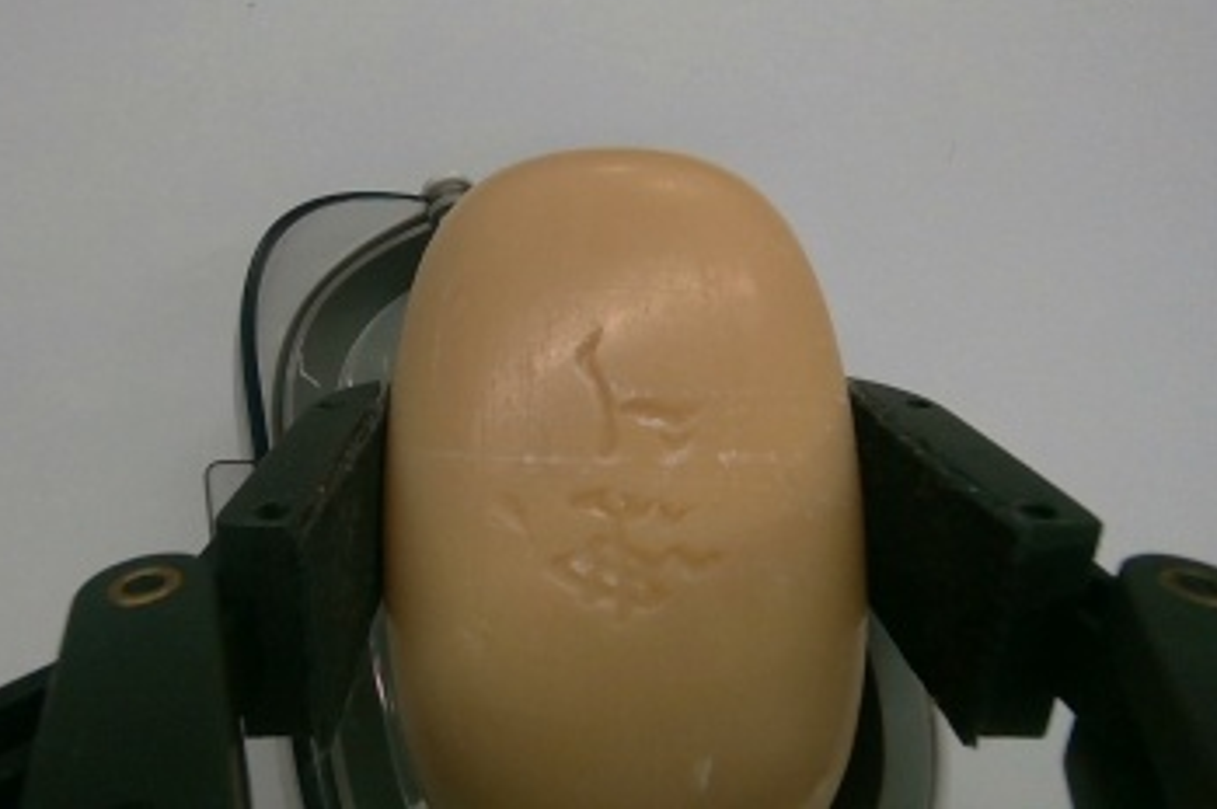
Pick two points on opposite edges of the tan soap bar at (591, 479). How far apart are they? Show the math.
Physical size: about 4.8 cm
Edges: (388, 479), (856, 479)
Apparent size = 856 - 388 = 468 px
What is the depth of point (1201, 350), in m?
0.191
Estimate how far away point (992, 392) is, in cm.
18.2
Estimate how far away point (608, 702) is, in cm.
6.8
